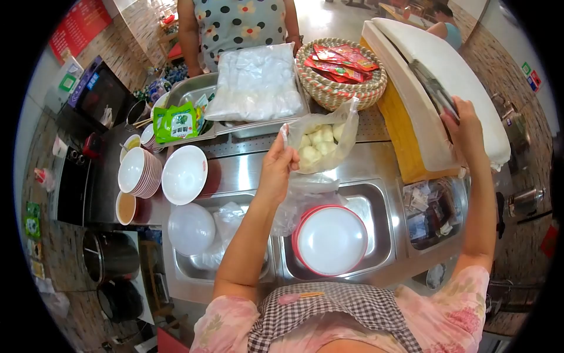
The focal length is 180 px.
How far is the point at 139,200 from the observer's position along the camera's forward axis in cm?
53.7

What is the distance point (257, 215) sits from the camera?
326 millimetres

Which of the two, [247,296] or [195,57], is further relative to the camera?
[195,57]

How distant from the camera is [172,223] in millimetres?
421

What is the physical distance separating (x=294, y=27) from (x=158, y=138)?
84.1 cm

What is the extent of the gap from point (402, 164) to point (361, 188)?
15.6 centimetres

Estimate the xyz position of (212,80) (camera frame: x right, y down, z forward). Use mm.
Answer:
(-304, -389, 598)

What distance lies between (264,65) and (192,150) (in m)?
0.361

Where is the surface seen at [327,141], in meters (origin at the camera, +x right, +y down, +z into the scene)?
(0.108, -0.102, 0.490)

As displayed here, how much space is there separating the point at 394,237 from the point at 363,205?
141mm

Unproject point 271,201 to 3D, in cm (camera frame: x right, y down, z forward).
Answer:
(-3.2, 4.3, 32.6)

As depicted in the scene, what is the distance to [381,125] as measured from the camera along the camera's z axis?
1.803ft

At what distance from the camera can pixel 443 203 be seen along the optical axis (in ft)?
1.577

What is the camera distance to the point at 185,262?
44.7 cm

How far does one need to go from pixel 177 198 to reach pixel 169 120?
276 mm

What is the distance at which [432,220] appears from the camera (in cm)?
47.4

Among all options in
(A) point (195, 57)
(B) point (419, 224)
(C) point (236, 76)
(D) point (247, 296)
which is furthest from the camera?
(A) point (195, 57)

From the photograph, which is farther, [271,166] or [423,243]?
[423,243]

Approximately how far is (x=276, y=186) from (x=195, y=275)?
15.00 inches

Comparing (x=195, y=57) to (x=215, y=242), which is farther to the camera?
(x=195, y=57)

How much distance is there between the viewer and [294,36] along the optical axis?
0.741 meters

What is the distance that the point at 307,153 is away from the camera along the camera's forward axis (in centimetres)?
44.4

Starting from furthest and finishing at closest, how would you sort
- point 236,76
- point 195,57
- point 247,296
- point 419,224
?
point 195,57
point 236,76
point 419,224
point 247,296
